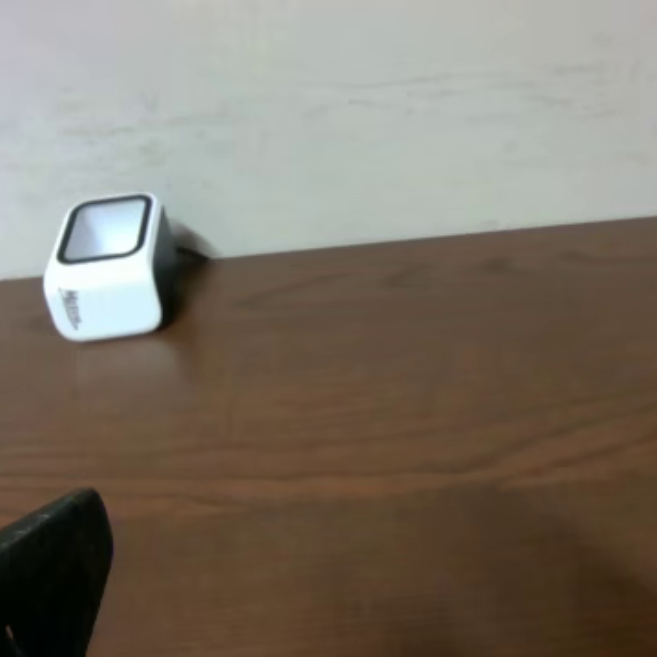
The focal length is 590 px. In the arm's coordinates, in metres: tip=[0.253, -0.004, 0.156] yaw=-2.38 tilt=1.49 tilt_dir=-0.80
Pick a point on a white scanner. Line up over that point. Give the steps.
White scanner: at (108, 269)
Spot straight below the gripper: below the picture
Gap right in the picture ≈ -0.240 m
Gap up in the picture ≈ 0.356 m
Picture right, in the arm's axes = (cos(yaw), sin(yaw)) = (cos(-2.38), sin(-2.38)) = (-0.724, -0.690)
Picture up, in the arm's axes = (-sin(yaw), cos(yaw)) = (0.690, -0.724)
Move = gap right × picture right + gap up × picture up = -0.240 × (-0.724, -0.690) + 0.356 × (0.690, -0.724) = (0.419, -0.092) m
Goal = tip + move = (0.253, -0.004) + (0.419, -0.092) = (0.672, -0.096) m
Distance to move = √(0.419² + (-0.092)²) = 0.429 m
Lined up before moving (within 0.02 m)? 0.429 ≥ 0.02, so no
